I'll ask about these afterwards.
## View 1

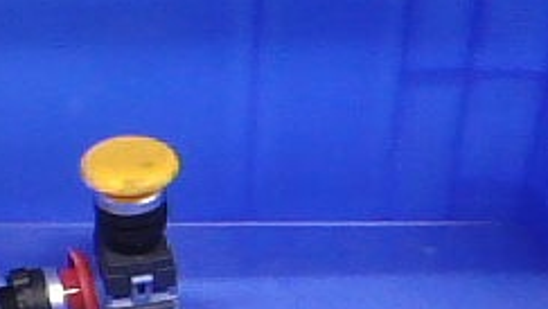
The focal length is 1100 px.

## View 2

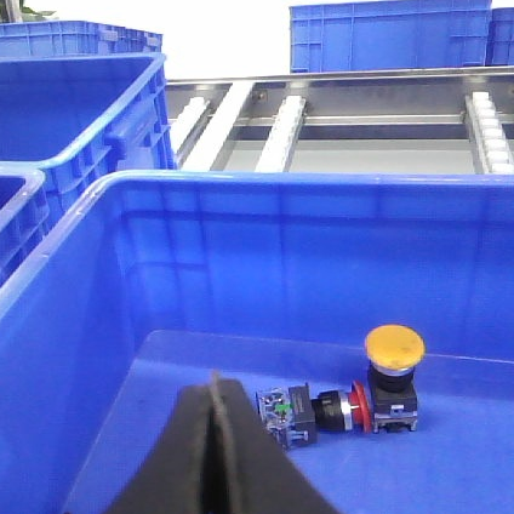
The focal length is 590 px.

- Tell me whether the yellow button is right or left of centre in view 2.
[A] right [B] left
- [A]
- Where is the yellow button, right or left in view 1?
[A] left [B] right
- [A]
